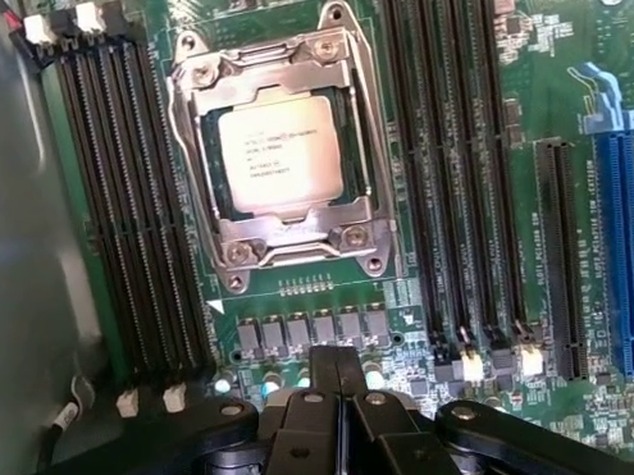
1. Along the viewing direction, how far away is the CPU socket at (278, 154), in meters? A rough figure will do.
0.19
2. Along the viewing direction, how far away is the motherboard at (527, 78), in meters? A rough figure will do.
0.18
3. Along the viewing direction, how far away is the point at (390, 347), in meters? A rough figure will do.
0.20
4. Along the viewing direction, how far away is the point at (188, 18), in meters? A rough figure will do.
0.19
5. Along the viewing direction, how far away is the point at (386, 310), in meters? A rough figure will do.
0.20
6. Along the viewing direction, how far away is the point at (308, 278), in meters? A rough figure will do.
0.20
